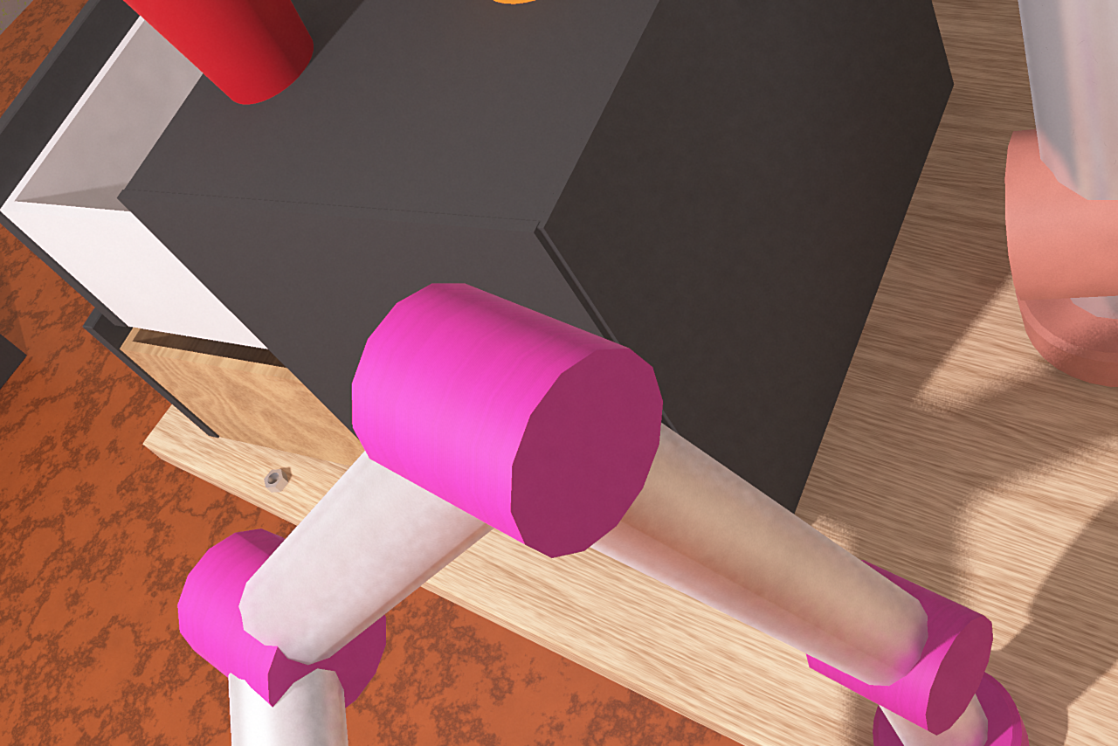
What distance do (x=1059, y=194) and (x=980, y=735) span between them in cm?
29.6

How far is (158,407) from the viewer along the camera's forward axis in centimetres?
245.7

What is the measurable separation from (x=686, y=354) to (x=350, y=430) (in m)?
0.303

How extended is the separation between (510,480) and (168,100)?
712mm

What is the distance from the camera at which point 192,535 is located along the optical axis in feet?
7.323

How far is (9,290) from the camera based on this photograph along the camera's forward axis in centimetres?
288.8

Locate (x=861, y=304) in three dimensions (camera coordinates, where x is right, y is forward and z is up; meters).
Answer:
(0.204, 0.902, 0.046)

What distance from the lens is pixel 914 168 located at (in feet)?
3.125

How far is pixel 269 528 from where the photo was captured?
2.168 meters

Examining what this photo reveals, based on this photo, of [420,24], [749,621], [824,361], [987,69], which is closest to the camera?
[749,621]

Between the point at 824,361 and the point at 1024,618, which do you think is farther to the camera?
the point at 824,361

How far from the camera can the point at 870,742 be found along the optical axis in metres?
0.750

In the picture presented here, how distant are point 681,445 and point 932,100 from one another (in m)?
0.636

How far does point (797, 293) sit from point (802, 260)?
20mm

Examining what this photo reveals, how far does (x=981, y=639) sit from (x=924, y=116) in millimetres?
468

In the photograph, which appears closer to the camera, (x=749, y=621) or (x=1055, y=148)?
(x=749, y=621)

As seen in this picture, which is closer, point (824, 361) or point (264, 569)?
point (264, 569)

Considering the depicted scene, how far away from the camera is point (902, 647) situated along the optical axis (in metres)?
0.569

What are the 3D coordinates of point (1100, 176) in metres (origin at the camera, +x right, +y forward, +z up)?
(0.290, 0.719, 0.106)

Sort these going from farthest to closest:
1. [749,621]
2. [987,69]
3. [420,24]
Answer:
1. [987,69]
2. [420,24]
3. [749,621]

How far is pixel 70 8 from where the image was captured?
3.535 meters

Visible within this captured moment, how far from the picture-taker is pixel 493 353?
0.344 m

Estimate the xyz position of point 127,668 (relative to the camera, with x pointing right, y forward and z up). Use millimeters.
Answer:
(-685, 2125, -469)
